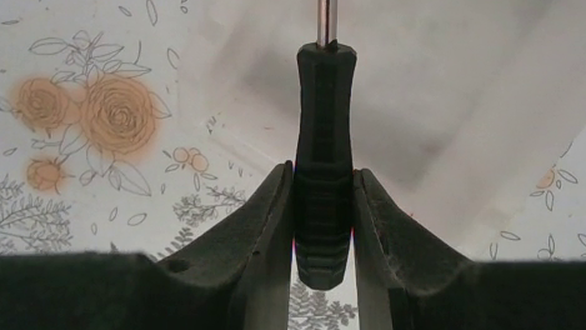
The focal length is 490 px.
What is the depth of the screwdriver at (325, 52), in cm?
12.7
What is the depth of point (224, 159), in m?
0.252
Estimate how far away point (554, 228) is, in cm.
24.3
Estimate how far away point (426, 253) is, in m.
0.082
